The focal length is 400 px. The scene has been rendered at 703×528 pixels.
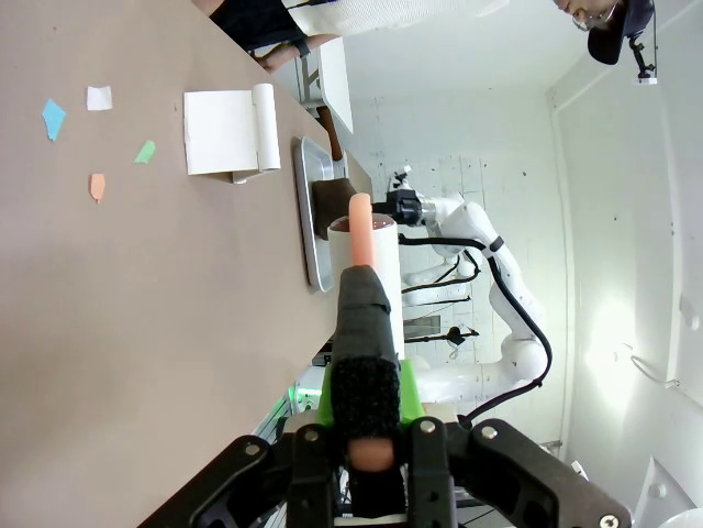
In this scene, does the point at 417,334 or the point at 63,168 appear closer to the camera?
the point at 63,168

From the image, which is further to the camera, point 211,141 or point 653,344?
point 653,344

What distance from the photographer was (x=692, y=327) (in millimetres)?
1659

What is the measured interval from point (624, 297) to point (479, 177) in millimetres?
1968

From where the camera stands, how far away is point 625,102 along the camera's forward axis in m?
2.07

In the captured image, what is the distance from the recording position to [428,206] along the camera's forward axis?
3.183ft

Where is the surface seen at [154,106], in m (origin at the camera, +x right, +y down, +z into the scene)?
(-0.213, -0.185, 0.347)

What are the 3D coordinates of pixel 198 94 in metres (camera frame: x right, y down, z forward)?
(-0.192, -0.227, 0.412)

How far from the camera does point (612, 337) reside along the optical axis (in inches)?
107.80

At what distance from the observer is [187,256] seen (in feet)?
1.36

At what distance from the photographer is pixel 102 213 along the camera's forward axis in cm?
28.3

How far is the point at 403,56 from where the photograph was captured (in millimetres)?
3076

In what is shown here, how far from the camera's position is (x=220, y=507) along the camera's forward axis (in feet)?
0.26

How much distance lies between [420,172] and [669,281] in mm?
2752

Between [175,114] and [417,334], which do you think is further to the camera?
[417,334]

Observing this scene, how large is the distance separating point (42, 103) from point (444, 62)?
11.867ft

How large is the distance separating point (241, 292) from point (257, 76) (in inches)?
15.62
